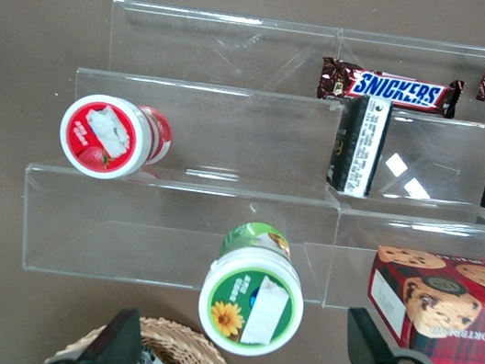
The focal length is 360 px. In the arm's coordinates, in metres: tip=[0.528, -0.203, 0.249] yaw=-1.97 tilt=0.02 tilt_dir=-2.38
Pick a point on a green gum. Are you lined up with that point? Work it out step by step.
Green gum: pixel (252, 296)
Where the gripper would land: (248, 287)
Error right in the image ≈ 0.002 m
Error up in the image ≈ -0.005 m
Image right, in the arm's axes = (cos(yaw), sin(yaw)) = (cos(-1.97), sin(-1.97)) = (-0.389, -0.921)
Image up, in the arm's axes = (-sin(yaw), cos(yaw)) = (0.921, -0.389)
Move = error right · image right + error up · image up = 0.002 · (-0.389, -0.921) + (-0.005) · (0.921, -0.389) = (-0.005, 0.000) m
New position = tip + move = (0.528, -0.203) + (-0.005, 0.000) = (0.523, -0.203) m
Distance to move = √((-0.005)² + 0.000²) = 0.005 m
Lined up (within 0.02 m)? 0.005 < 0.02, so yes
